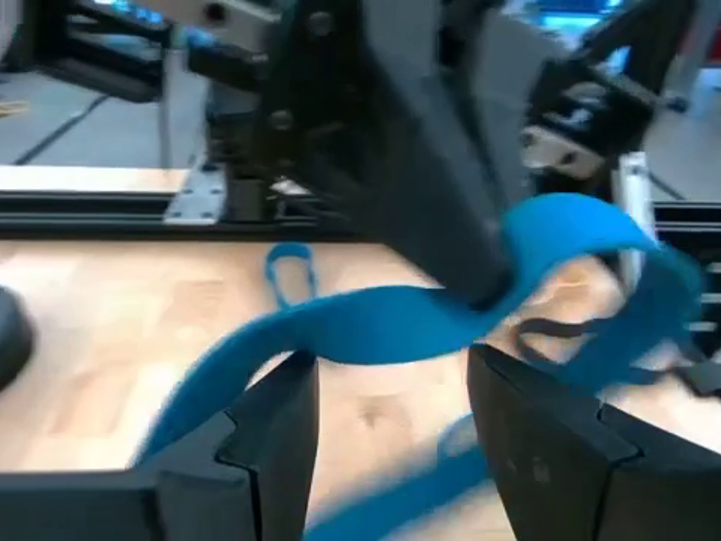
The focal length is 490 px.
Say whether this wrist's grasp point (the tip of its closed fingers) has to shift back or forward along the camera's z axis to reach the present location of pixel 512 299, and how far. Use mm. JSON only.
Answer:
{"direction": "back", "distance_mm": 26}

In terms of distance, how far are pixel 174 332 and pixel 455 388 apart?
218 mm

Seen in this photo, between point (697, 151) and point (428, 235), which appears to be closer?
point (428, 235)

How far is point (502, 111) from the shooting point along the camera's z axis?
121mm

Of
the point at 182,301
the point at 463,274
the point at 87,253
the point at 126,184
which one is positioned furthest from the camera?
the point at 126,184

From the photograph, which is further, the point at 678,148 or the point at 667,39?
the point at 678,148

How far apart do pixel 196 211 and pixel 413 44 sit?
42.0 centimetres

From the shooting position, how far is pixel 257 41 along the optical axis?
0.124 m

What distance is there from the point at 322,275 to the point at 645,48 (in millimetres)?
343

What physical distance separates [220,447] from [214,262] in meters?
0.416

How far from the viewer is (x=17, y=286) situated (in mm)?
409

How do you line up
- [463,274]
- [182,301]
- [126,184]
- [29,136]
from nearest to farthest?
1. [463,274]
2. [182,301]
3. [126,184]
4. [29,136]

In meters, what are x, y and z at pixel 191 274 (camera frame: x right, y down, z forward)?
(-0.155, 0.003, 0.440)

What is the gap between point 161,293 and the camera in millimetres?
414

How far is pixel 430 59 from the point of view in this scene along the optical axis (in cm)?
11.3

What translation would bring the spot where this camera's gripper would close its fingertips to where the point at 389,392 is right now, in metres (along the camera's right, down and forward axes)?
(0.014, 0.065, 0.231)

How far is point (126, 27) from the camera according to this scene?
12.5 cm

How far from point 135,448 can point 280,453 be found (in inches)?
10.53

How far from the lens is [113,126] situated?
3.117 m

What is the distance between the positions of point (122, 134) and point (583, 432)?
3450 millimetres

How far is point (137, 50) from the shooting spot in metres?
0.132

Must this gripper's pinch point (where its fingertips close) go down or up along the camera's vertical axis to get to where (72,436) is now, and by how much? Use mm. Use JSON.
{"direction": "down", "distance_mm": 83}

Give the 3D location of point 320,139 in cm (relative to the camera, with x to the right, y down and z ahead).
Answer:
(-1.1, -3.4, 12.7)

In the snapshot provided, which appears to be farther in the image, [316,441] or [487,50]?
[487,50]

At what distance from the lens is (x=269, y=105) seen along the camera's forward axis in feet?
0.404

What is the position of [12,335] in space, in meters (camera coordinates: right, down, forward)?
(-0.242, 0.045, 0.327)

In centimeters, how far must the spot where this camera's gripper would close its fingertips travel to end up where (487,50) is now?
8.2
